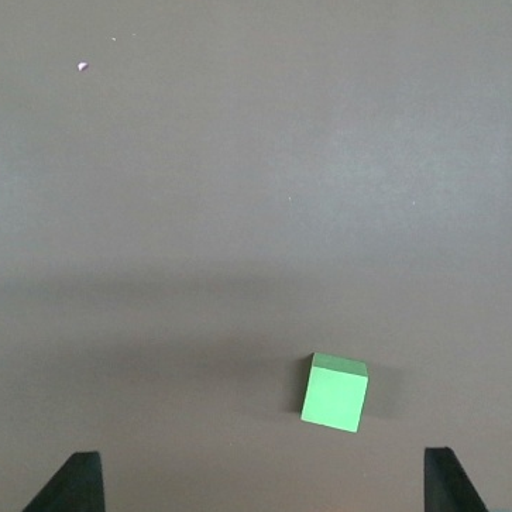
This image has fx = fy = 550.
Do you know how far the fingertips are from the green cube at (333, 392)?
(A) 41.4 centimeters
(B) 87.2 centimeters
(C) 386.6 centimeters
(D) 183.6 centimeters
A
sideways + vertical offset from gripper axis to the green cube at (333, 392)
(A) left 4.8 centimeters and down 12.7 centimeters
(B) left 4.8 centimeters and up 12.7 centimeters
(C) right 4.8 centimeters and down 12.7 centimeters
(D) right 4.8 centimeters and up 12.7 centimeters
C
